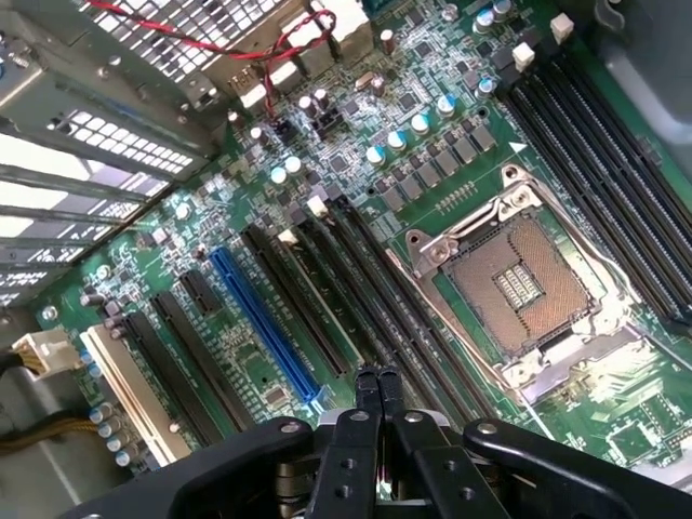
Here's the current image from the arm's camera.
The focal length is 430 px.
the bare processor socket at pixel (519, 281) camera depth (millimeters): 205
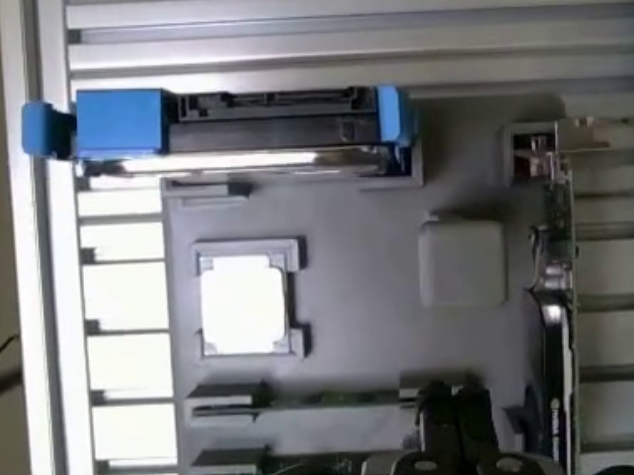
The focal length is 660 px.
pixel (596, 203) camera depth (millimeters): 340
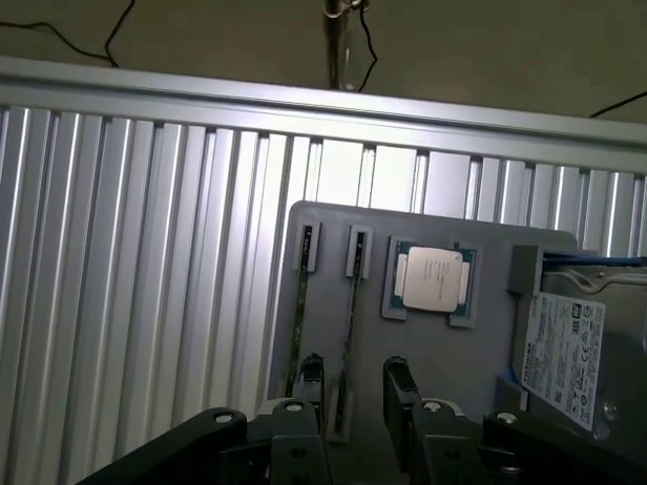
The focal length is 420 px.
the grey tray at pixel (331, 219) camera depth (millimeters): 296
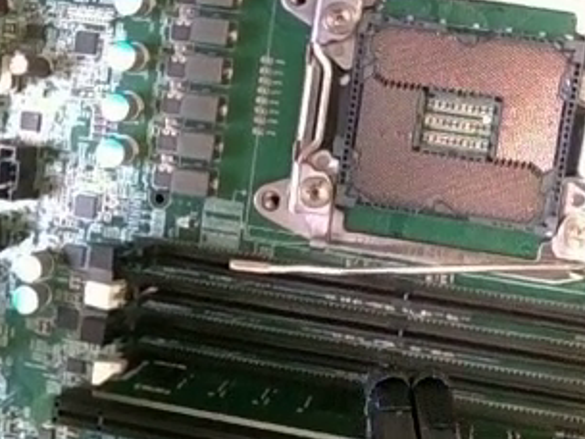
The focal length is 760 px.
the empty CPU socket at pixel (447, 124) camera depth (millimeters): 198
